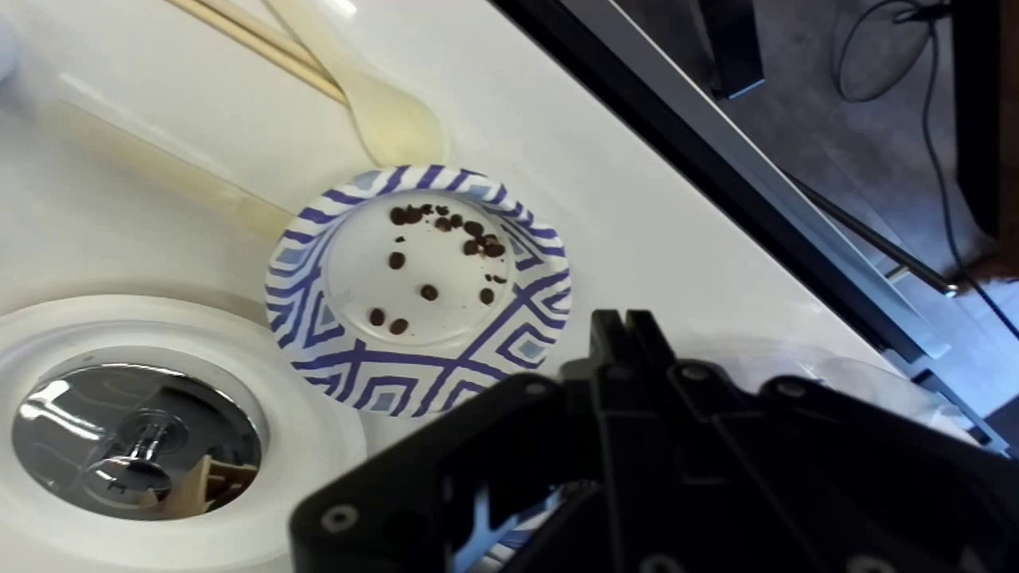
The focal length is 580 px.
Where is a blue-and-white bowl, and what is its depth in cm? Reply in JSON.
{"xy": [411, 372], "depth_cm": 33.3}
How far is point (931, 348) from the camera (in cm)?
49.8
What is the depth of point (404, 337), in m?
0.34
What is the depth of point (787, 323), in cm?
38.3
